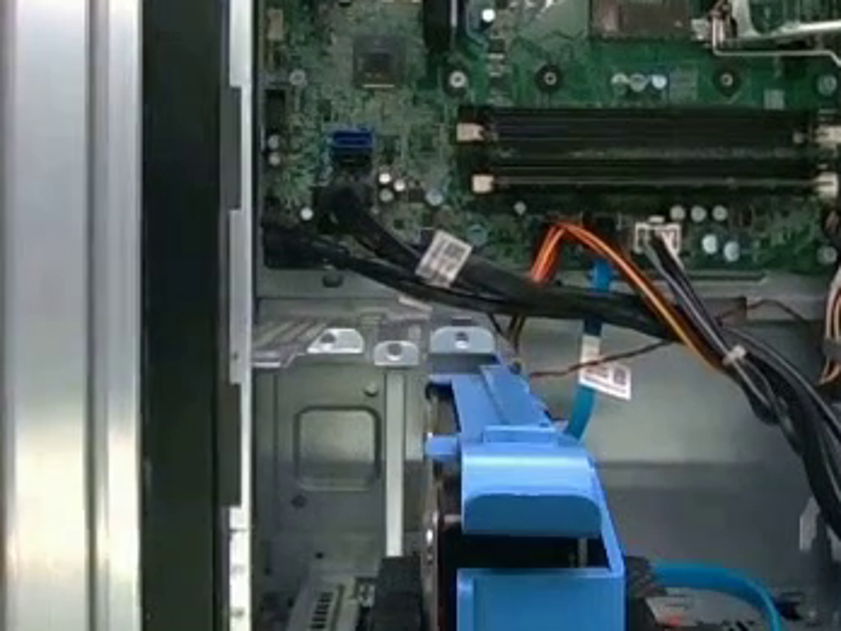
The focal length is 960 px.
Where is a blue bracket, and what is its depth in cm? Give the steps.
Position in the image: (540, 629)
Endpoints: (457, 585), (621, 570)
Apparent size = √((621 − 457)² + (585 − 570)²) = 165 px
True size ≈ 2.2 cm
Depth = focal length × true size ÷ apparent size = 960 × 2.2 ÷ 165 = 12.8 cm
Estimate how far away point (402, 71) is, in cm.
40.1
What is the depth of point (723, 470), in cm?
42.4
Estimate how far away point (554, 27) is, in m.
0.404
